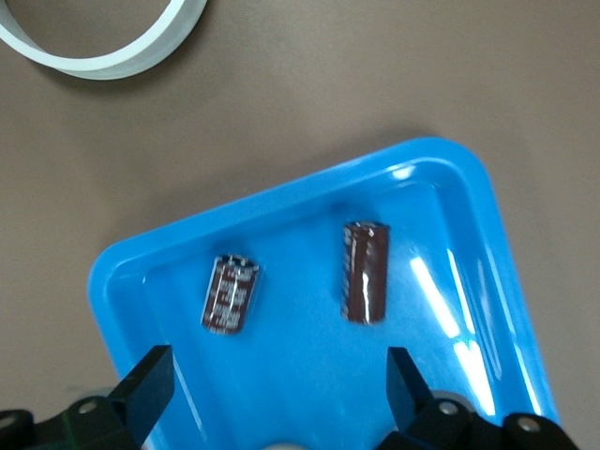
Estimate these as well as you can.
Prompt: Name the side of the electrolytic capacitor located at <234, 272> where the brown tube capacitor located at <366, 238> is, right or left.
Response: right

Prompt: Quick one: tapping the brown tube capacitor located at <366, 238> to move it farther from the electrolytic capacitor located at <234, 272>. right or left side, as seen in the image?
Response: left

